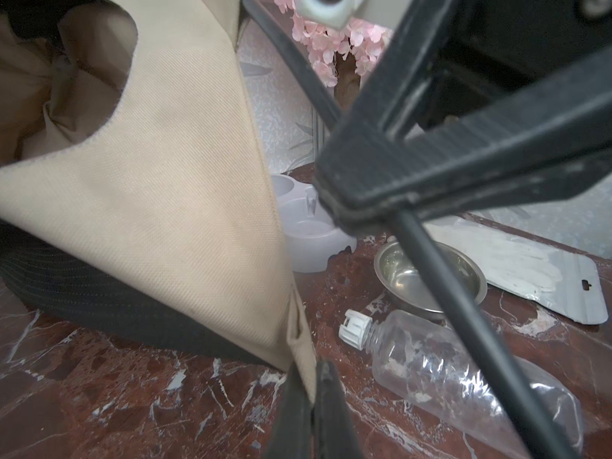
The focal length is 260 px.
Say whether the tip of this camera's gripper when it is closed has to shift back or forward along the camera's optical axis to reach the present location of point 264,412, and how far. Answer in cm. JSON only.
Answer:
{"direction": "forward", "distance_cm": 15.0}

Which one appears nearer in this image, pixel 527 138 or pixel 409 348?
pixel 527 138

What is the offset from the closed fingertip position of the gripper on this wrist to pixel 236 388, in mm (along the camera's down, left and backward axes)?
(101, 73, -169)

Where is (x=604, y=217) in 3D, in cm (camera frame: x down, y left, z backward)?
(-2.0, -52.5, -43.7)

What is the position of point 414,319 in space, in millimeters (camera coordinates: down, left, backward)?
(82, -105, -246)

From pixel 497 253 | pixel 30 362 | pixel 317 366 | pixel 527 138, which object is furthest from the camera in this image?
pixel 497 253

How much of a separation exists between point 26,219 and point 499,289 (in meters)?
0.461

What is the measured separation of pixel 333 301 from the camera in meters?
0.350

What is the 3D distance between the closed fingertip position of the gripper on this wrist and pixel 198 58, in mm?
127

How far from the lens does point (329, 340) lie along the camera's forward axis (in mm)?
302

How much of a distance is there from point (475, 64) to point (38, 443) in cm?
39.6

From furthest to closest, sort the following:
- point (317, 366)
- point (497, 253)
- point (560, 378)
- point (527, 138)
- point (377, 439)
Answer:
point (497, 253) → point (560, 378) → point (377, 439) → point (317, 366) → point (527, 138)

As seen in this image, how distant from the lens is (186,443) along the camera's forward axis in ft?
0.750

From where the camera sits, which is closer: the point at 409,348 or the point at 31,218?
the point at 31,218

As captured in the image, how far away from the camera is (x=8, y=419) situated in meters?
0.252

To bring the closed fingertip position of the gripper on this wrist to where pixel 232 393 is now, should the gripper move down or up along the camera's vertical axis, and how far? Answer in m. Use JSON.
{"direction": "down", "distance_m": 0.104}

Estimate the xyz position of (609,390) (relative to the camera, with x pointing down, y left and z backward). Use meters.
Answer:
(0.149, -0.300, -0.245)

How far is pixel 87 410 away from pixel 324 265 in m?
0.301

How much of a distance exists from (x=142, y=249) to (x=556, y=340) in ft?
1.364

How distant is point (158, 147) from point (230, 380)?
247 mm

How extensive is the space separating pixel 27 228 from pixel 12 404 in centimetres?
30.9

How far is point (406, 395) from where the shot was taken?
234 millimetres

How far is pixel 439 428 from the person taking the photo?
8.94 inches

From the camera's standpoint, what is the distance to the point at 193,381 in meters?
0.272

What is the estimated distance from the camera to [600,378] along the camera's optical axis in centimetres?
25.4

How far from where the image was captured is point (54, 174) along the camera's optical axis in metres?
0.089
